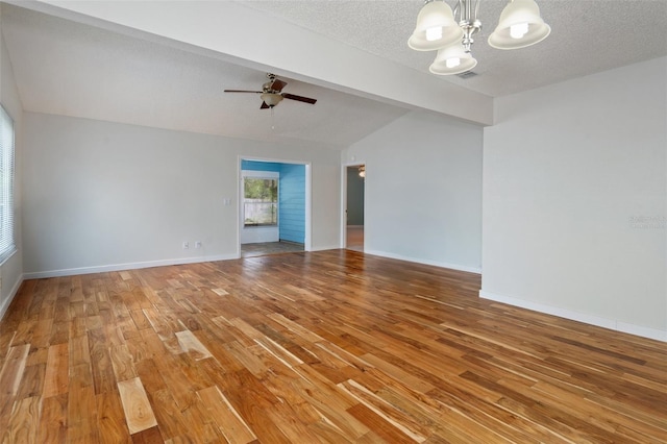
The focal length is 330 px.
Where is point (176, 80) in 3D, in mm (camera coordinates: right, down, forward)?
(-2143, -1929, 4504)

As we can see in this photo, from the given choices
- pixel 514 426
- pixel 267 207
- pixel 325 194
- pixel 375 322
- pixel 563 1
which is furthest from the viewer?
pixel 267 207

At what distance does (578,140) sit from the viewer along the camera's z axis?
3.43 m

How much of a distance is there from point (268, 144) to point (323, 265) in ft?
9.54

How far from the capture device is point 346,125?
22.6 ft

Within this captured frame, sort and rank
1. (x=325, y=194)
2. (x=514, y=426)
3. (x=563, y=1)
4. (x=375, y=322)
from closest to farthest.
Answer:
(x=514, y=426) < (x=563, y=1) < (x=375, y=322) < (x=325, y=194)

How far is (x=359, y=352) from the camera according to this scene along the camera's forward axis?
8.67 feet

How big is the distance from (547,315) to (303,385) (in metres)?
2.92

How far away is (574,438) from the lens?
171 centimetres

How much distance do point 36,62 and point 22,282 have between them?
2.98m

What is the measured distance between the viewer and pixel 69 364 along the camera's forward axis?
240 centimetres

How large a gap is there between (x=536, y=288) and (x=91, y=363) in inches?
170

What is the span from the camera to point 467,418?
185cm

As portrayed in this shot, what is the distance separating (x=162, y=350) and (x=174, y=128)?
4.54 metres

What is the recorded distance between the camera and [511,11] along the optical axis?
5.14ft

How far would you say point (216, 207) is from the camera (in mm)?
6559

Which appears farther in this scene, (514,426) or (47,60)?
(47,60)

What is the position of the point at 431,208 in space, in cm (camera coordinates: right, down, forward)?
(189, -25, 634)

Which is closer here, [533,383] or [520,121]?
[533,383]

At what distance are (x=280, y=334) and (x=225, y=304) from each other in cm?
112

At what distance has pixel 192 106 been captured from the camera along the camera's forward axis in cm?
528

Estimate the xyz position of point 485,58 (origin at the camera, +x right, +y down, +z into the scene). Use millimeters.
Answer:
(1397, -1502, 3037)
